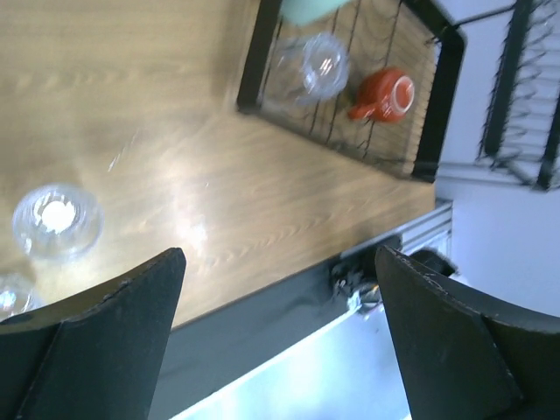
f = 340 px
Which one's nearer, pixel (63,30) or pixel (246,294)?
pixel (63,30)
Looking from the camera, how much further away is pixel (421,143) than pixel (47,227), in millimetres?
312 millimetres
What's the depth to pixel (35,247), in millimetres?
335 millimetres
What distance separates pixel (79,185) from the camera, in millimetres?
350 millimetres
Please report the distance between the lens and pixel (315,381). In millimetres, please.
609 millimetres
If you measured straight from pixel (35,247) to pixel (63,30) with a ruler, what would you get, in millimetres?
211 millimetres
